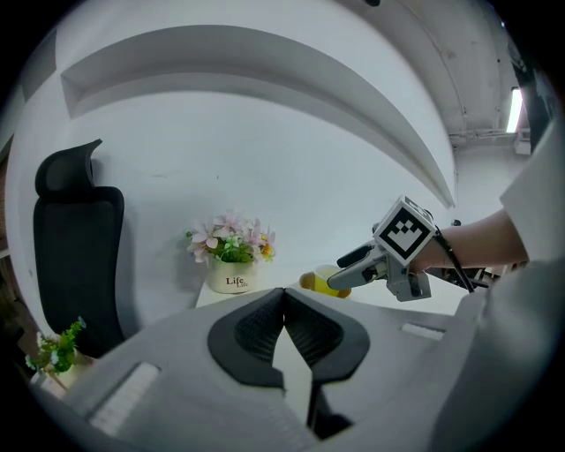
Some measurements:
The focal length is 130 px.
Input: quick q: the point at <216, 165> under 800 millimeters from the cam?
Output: yep
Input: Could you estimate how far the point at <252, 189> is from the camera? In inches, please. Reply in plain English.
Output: The z-distance from the camera to the point at <252, 189> is 15.3 inches.
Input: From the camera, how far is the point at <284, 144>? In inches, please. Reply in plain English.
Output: The camera is separated from the point at <284, 144> by 15.7 inches.
